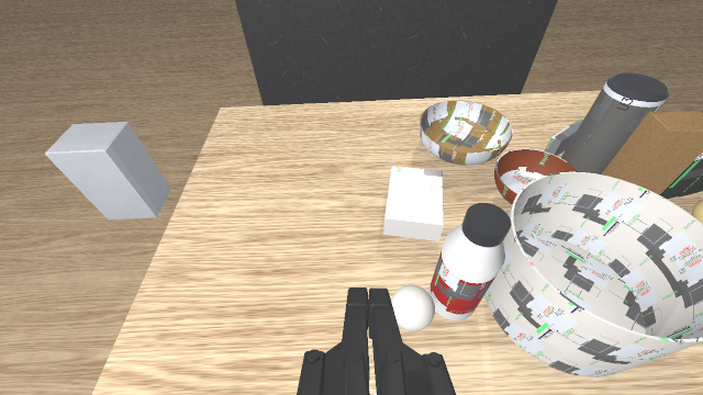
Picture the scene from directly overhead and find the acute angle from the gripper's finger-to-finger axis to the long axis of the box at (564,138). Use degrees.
37
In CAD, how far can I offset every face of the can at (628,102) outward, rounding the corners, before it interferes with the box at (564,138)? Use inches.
0.5
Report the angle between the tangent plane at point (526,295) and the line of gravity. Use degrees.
2
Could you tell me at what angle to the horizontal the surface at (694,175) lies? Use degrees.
90
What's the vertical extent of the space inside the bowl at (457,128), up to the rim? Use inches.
1.5
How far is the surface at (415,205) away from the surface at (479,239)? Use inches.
5.4
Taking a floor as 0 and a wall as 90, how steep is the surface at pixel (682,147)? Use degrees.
90
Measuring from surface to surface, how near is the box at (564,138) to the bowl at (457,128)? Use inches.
2.1
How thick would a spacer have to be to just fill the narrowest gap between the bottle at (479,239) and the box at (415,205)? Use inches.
1.7
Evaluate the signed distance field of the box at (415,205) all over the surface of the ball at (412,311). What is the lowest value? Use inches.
2.8
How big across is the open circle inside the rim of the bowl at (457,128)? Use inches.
4.7
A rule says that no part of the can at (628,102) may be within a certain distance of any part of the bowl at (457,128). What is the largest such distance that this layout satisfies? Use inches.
2.5
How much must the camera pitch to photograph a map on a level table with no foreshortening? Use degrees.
42
